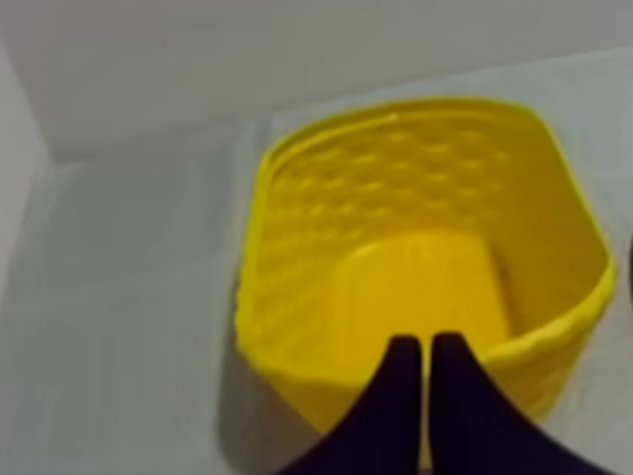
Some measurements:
Prompt: Estimate the real-world distance between the basket near <415, 257> and the point at <507, 381>. Reply in plain English.
Response: The basket near <415, 257> and the point at <507, 381> sit about 21.0 centimeters from each other.

Prompt: Camera-to-point at <86, 380> range? Reply in plain English.
Response: The camera is separated from the point at <86, 380> by 46.6 centimeters.

Prompt: Give an estimate of the distance between the point at <51, 433> and the point at <136, 314>. Reply in plain English.
Response: Straight-line distance, the point at <51, 433> to the point at <136, 314>: 12.2 centimeters.

Prompt: How far back from the lens is the basket near <415, 257>? Reply in plain English.
Response: The basket near <415, 257> has a depth from the camera of 48.6 centimeters.

Prompt: How much extra depth does the point at <136, 314> have over the point at <588, 249>? Reply in plain English.
Response: Relative to the camera, the point at <136, 314> is deeper than the point at <588, 249> by 18.8 centimeters.

